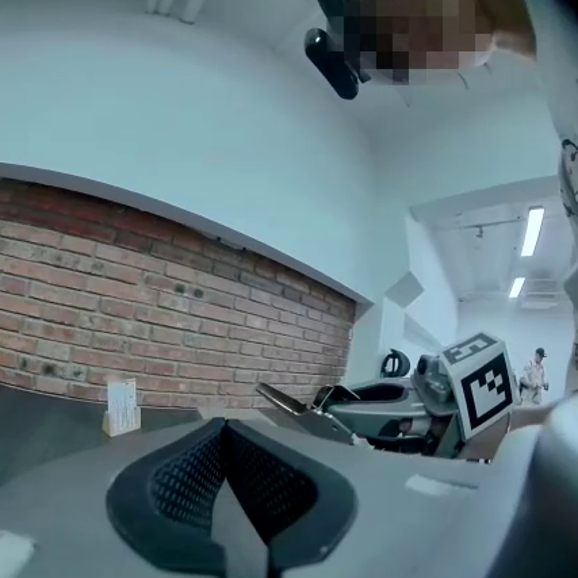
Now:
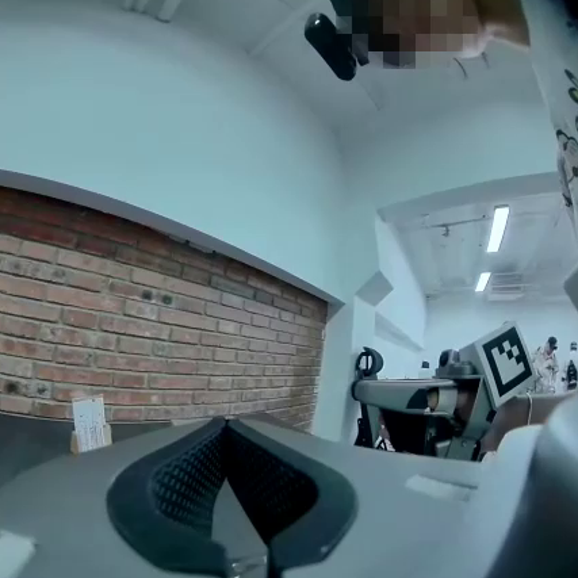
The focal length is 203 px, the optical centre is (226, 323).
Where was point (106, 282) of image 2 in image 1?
[142, 275]
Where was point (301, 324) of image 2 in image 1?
[328, 322]
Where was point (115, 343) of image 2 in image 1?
[149, 332]
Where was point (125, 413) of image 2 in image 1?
[154, 398]
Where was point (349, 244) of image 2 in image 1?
[380, 243]
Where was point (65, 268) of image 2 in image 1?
[104, 261]
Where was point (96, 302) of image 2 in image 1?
[132, 293]
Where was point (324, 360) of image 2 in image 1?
[350, 360]
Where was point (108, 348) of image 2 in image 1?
[142, 337]
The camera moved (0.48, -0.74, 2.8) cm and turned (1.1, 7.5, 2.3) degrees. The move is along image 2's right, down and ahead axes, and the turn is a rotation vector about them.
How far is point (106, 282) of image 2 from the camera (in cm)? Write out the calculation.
Match in image 1: (142, 275)
Lens distortion: too large to triangulate
Depth by eye ≈ 58.3 cm
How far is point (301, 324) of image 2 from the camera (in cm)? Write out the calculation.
Match in image 1: (328, 322)
Lens distortion: too large to triangulate
Depth by eye ≈ 112.2 cm
